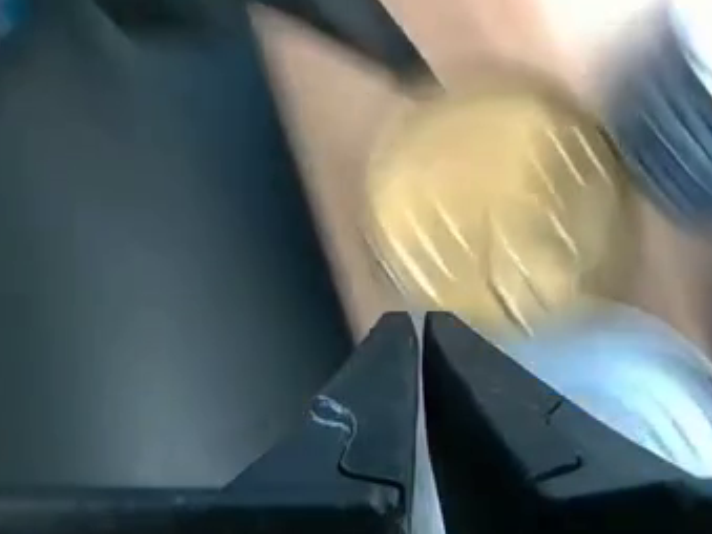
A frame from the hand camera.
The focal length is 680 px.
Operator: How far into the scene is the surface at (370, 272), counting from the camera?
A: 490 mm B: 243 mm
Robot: B
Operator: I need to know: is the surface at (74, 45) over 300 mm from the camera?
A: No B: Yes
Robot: B
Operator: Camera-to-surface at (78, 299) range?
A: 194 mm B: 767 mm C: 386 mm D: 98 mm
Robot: C
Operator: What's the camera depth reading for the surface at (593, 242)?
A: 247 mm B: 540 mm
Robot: A
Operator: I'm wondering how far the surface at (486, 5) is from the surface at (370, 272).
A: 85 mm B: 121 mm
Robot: B
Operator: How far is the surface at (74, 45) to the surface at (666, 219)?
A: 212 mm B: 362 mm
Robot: B
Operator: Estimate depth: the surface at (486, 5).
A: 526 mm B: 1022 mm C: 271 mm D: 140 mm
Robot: C
